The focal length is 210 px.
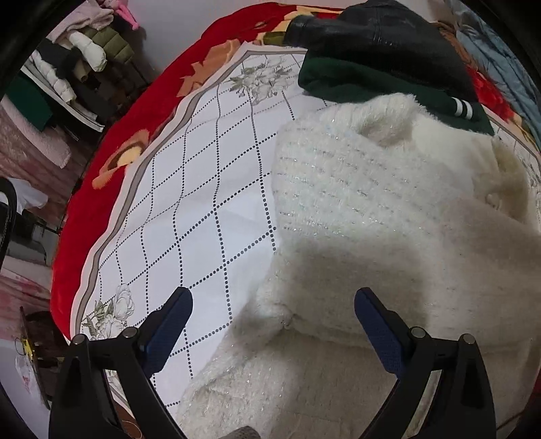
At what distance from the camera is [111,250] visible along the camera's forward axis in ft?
0.826

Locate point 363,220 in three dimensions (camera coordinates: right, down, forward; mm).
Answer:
(78, -6, 166)

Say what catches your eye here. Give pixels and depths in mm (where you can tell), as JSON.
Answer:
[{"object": "dark green garment", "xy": [372, 80], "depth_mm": 219}, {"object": "glossy black leather jacket", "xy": [378, 34]}, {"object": "fluffy cream sweater", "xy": [365, 209], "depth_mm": 167}, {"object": "plush red blanket", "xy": [112, 142], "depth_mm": 338}]

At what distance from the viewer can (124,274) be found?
239mm

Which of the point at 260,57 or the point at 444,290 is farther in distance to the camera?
the point at 260,57

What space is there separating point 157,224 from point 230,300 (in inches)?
5.71

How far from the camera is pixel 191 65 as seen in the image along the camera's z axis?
0.396 meters

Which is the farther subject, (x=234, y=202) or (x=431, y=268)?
(x=234, y=202)

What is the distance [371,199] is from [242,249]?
0.138m

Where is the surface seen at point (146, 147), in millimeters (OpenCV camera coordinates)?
(-243, -155, 324)

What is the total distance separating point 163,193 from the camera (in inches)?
10.74

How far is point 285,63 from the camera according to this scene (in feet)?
1.091

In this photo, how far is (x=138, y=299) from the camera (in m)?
0.224

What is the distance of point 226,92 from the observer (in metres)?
0.326

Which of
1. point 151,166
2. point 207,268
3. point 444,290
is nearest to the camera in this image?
point 444,290

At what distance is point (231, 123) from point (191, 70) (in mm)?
310

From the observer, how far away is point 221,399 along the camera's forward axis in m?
0.148

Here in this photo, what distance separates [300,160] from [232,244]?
0.371 feet
